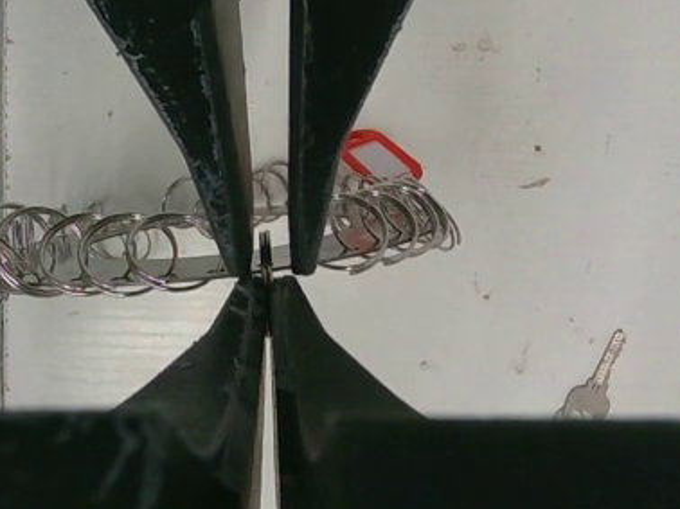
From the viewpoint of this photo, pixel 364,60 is 4.0 in away.
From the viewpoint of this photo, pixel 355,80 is 4.1 in away.
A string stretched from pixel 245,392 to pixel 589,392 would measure 12.3 in.
